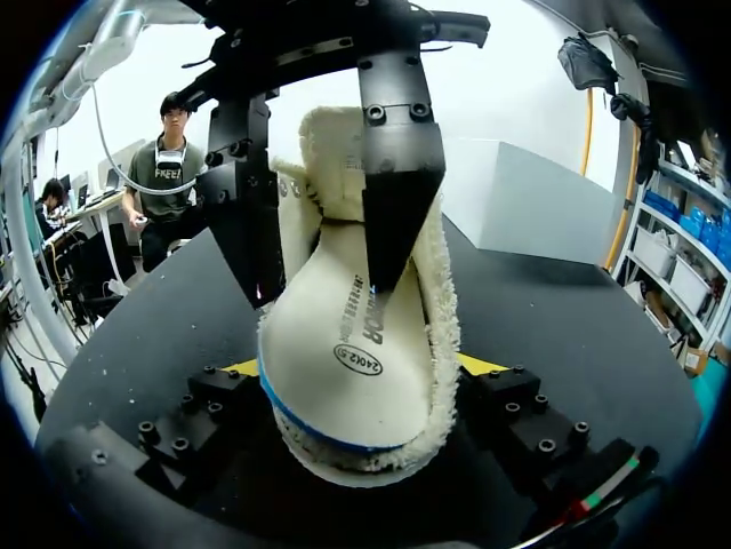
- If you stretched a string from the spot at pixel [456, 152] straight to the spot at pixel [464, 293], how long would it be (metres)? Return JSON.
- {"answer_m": 0.262}
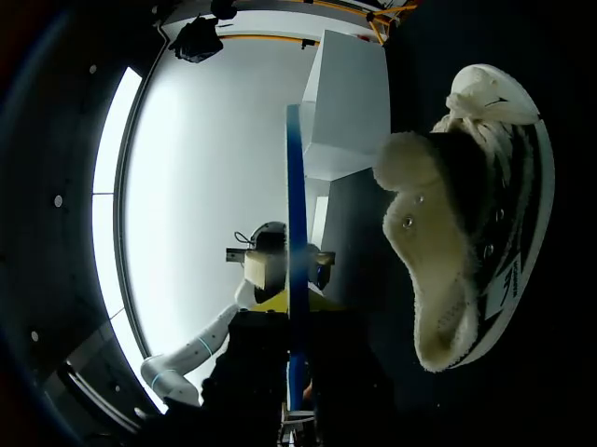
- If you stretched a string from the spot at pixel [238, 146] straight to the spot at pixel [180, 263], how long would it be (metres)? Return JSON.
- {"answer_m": 1.111}
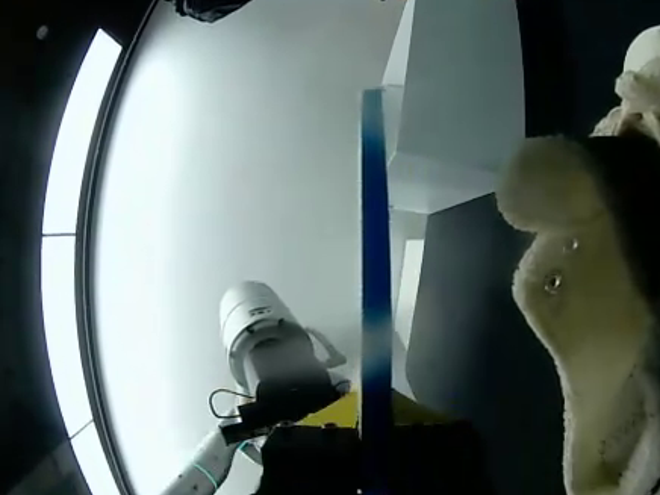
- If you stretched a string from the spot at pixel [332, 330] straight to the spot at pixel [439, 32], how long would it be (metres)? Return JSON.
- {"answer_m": 1.435}
